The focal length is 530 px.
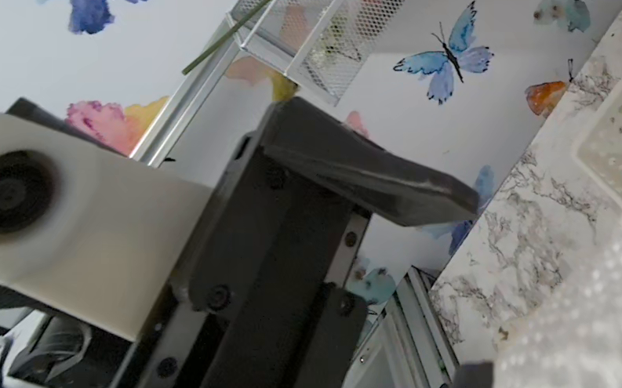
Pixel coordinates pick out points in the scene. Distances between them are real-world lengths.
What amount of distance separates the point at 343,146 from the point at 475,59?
0.610m

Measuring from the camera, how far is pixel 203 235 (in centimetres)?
18.2

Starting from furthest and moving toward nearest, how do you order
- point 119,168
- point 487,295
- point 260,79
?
point 260,79, point 487,295, point 119,168

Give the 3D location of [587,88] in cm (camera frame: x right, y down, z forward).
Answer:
(35.5, -12.4, 61.7)

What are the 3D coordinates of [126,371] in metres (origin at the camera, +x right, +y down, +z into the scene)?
(-0.049, 0.046, 0.189)

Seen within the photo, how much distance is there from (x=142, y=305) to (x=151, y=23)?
0.537 m

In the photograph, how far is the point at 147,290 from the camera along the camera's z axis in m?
0.190

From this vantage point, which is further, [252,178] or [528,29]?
[528,29]

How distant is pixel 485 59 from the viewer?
2.320ft

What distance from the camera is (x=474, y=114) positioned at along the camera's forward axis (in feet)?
2.426

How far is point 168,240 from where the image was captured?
19.1 cm

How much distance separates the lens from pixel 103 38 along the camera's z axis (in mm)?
669

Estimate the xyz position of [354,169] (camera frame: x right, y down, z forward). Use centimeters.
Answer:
(1.3, -0.7, 15.5)

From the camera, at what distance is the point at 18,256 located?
15.1 centimetres

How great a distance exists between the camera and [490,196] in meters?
0.795

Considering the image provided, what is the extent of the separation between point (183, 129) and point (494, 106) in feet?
1.339

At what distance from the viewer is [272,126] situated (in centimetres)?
17.8

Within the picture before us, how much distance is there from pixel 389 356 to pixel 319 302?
24.02 inches

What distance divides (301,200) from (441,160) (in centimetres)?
60.7

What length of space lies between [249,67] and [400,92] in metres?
0.195

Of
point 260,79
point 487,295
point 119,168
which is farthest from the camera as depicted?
point 260,79

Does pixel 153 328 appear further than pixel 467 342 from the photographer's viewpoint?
No
